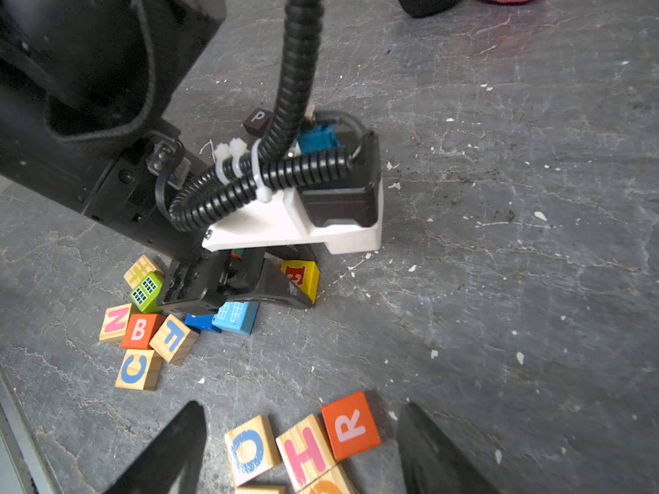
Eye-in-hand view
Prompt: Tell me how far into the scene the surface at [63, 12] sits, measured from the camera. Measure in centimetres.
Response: I'd estimate 7.5 centimetres.

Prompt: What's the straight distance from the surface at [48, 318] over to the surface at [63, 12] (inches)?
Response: About 13.8 inches, straight-line.

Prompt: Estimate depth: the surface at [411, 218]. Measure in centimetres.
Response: Roughly 25.7 centimetres from the viewpoint.

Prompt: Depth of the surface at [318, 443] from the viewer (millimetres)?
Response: About 181 millimetres from the camera.

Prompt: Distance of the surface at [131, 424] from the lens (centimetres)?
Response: Close to 22.3 centimetres.

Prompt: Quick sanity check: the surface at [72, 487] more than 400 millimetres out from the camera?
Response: No.

